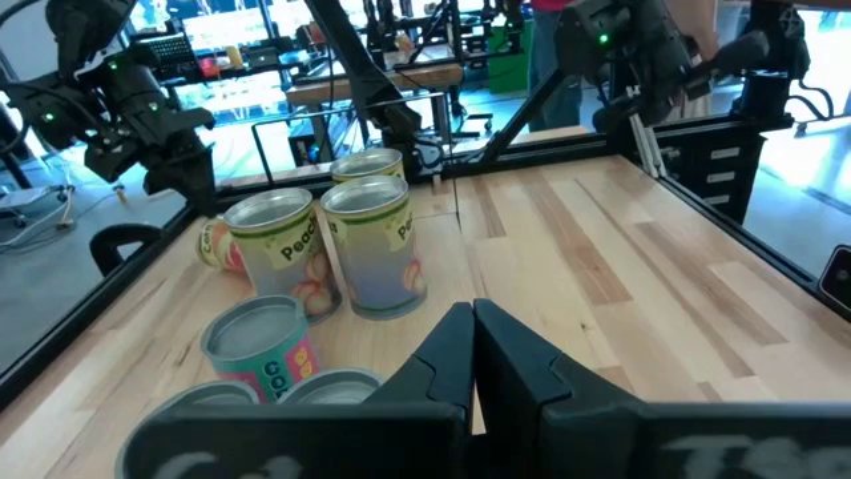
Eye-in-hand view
the orange corn-labelled can located at [220, 253] or the labelled can located at [364, 204] in front: the labelled can
object length the labelled can located at [364, 204]: 0.114 m
the labelled can located at [364, 204] aperture needed: 0.059 m
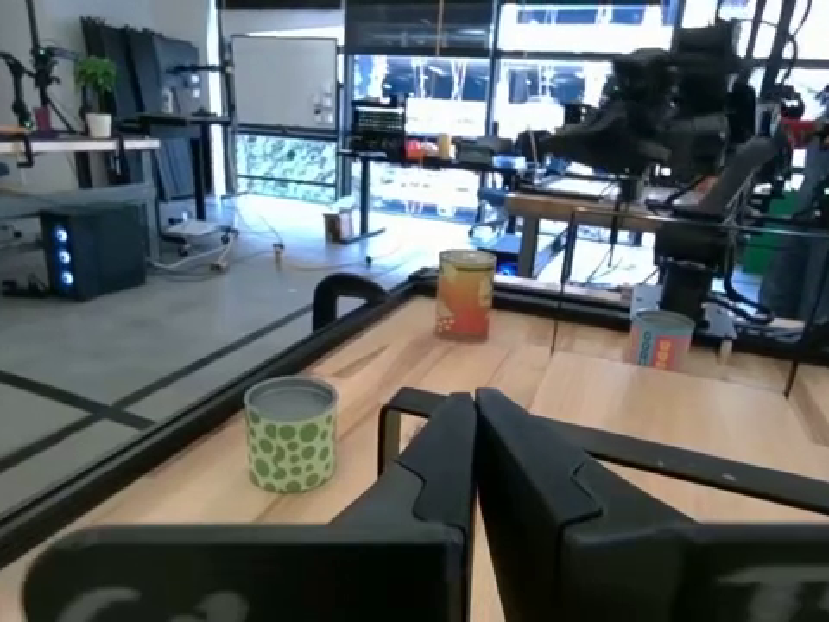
the green-labelled can located at [289, 403] aperture needed: 0.057 m
